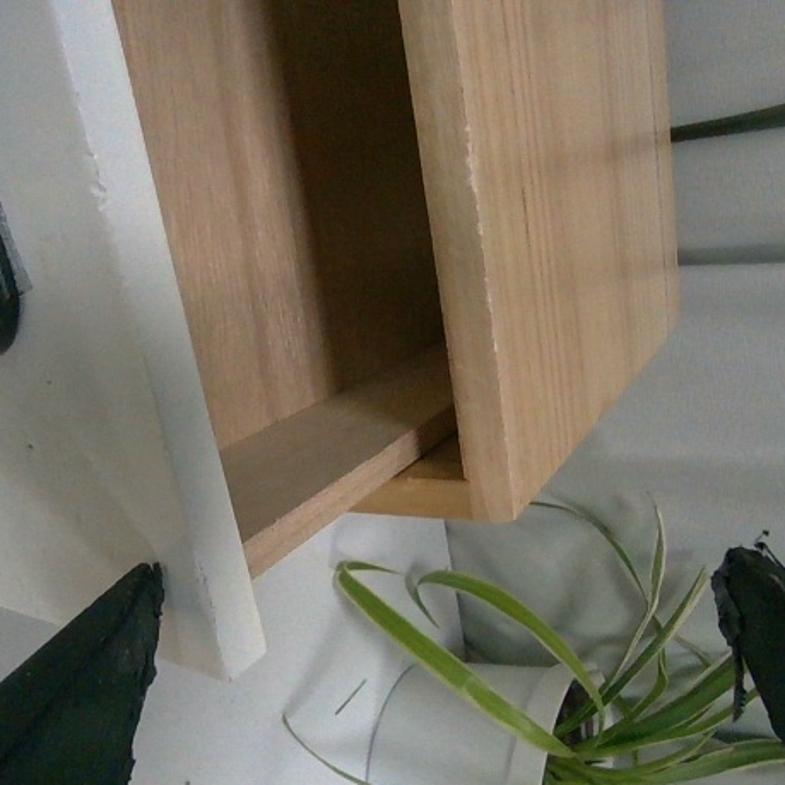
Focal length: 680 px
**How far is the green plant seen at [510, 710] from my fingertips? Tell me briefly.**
About 33.6 centimeters.

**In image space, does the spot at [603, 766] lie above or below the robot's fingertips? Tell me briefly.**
The spot at [603, 766] appears below the robot's fingertips in the image.

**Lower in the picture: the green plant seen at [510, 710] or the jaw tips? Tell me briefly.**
In the picture, the green plant seen at [510, 710] appears lower than the jaw tips.

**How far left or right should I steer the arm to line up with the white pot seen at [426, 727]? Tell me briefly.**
Around 3.9 centimeters right.

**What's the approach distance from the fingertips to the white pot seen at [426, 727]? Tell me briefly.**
22.2 centimeters from the fingertips.

